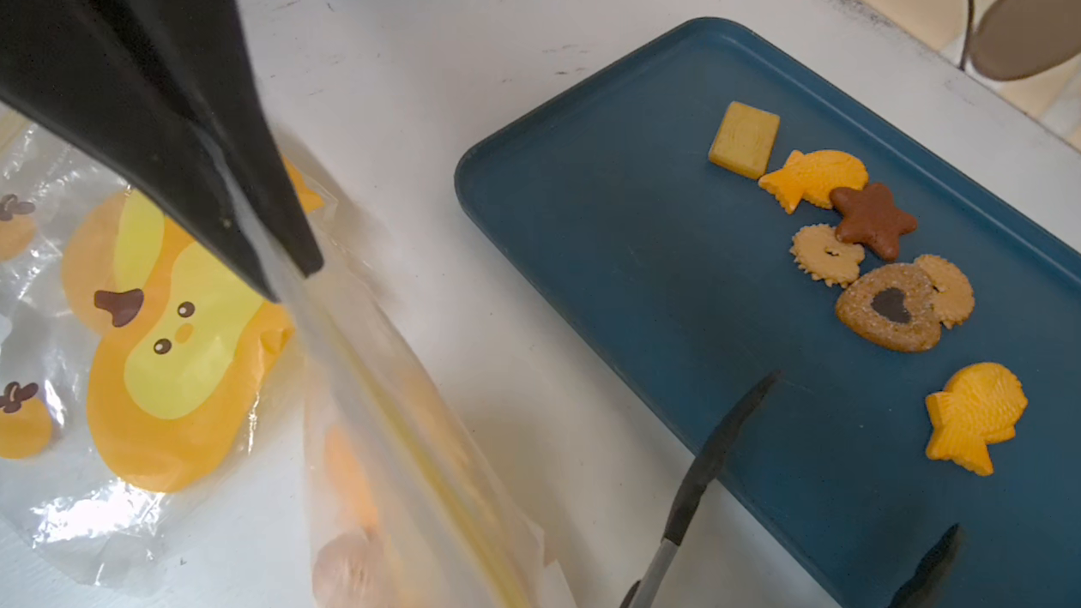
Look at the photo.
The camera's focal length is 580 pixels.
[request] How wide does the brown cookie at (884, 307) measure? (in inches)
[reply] I'd say 2.1 in.
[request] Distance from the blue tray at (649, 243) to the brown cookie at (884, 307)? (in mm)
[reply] approx 133 mm
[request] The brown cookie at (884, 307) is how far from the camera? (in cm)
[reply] Somewhere near 32.1 cm.
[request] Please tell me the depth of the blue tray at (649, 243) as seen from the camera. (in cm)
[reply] 34.4 cm, roughly.
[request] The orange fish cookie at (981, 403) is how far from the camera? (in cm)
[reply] The depth is 29.5 cm.
